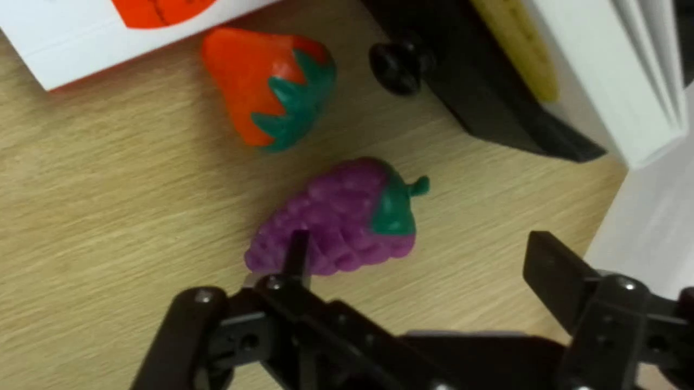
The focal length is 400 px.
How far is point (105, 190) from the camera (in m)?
0.17
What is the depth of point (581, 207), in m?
0.23
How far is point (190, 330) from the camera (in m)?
0.09
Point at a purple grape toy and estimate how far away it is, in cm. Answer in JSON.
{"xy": [336, 216], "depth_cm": 16.2}
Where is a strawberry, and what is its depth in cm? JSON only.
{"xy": [244, 81], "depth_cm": 13.3}
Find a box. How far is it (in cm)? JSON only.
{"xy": [471, 92], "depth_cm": 14.2}
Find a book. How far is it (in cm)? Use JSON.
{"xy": [602, 71], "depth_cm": 7.7}
